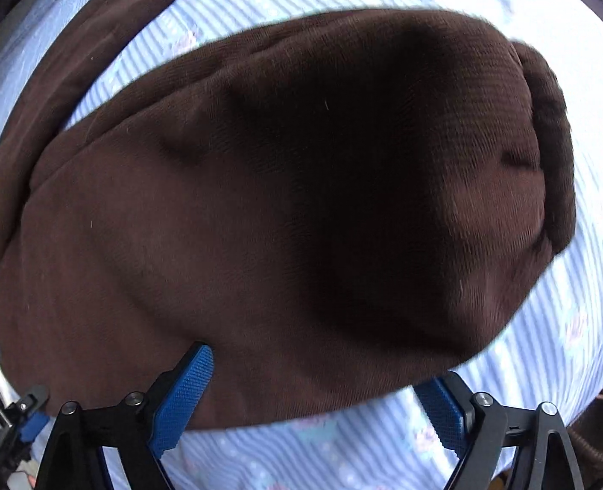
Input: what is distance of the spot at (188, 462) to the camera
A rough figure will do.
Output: 5 inches
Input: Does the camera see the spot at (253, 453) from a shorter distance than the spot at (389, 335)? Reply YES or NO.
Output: NO
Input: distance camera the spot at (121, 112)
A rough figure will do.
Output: 4 inches
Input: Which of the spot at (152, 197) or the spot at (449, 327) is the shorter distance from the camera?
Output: the spot at (449, 327)
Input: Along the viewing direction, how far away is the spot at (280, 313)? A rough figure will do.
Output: 4 inches
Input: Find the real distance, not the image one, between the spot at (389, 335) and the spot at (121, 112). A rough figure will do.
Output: 7 inches
